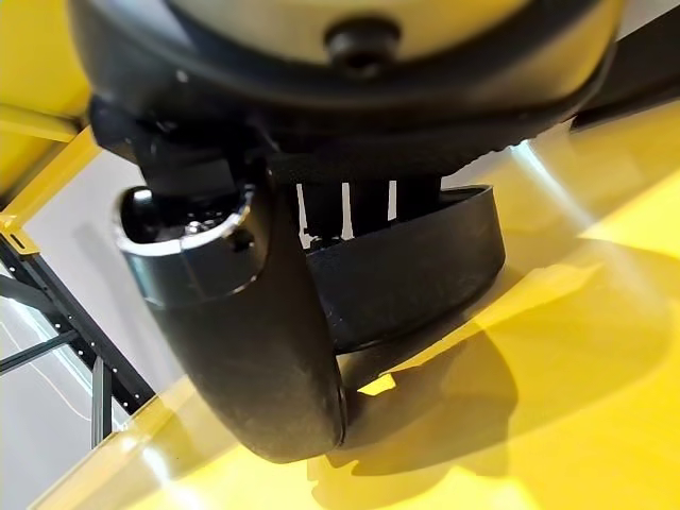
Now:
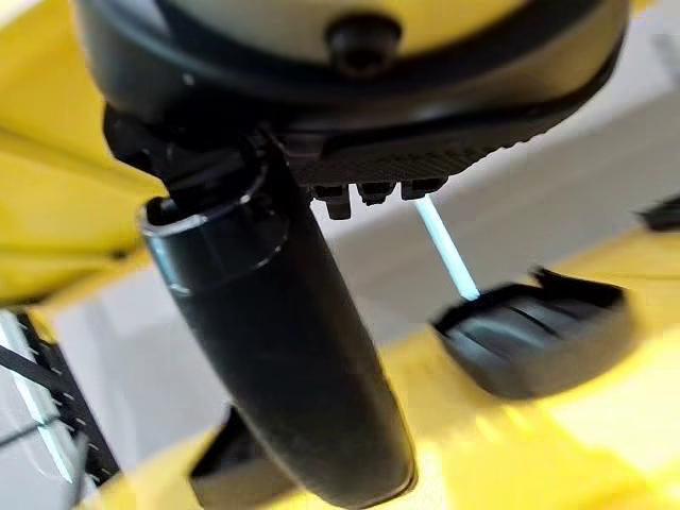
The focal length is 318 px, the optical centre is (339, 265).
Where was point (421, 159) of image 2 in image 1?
on the gripper
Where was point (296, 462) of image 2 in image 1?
on the gripper
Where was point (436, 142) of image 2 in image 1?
on the gripper
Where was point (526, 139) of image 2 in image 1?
on the gripper
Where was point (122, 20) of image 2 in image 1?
on the gripper
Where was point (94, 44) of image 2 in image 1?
on the gripper
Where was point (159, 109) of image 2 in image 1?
on the gripper
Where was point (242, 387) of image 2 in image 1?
on the gripper
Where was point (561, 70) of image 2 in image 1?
on the gripper
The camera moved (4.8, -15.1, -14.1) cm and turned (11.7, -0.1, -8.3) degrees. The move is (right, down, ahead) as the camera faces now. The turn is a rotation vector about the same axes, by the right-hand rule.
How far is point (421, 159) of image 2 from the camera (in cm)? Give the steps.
In image 1: it moves with the camera, so can't triangulate
Depth ≈ 7.0 cm
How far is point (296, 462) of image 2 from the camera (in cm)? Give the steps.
In image 1: it moves with the camera, so can't triangulate
Depth ≈ 8.0 cm
